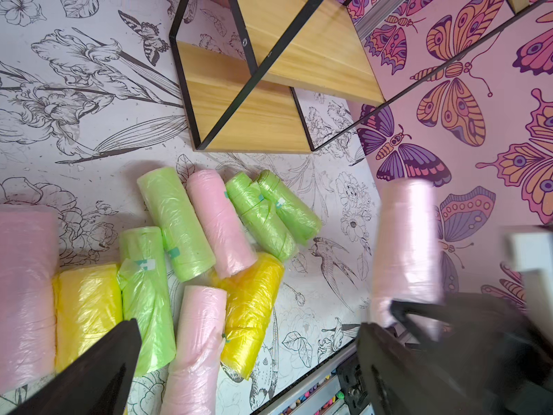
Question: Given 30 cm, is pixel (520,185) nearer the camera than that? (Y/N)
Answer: N

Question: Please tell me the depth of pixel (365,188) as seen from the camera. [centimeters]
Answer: 67.1 cm

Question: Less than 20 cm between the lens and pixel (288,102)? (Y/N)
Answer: N

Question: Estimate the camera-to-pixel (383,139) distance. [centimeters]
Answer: 74.0 cm

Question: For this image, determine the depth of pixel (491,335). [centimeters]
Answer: 21.1 cm

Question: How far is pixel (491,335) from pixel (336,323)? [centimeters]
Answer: 26.8 cm

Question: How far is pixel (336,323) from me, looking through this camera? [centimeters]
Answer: 45.0 cm

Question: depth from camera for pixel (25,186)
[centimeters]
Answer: 21.8 cm

